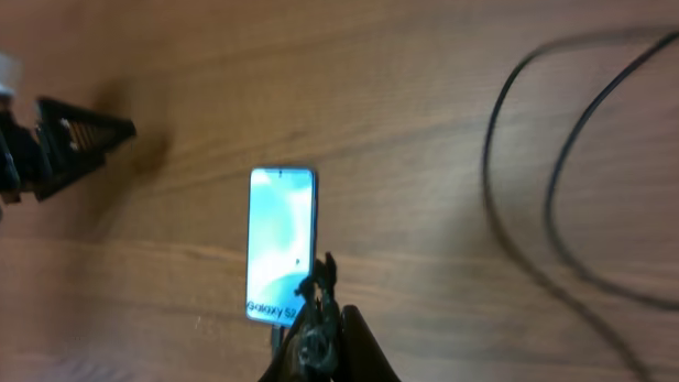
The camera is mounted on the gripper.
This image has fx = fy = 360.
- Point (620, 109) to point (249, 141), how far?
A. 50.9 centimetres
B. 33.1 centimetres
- B. 33.1 centimetres
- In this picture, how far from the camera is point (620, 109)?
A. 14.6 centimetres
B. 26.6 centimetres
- B. 26.6 centimetres
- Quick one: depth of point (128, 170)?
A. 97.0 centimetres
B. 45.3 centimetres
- B. 45.3 centimetres
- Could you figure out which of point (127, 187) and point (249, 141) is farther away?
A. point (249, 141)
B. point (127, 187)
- B. point (127, 187)
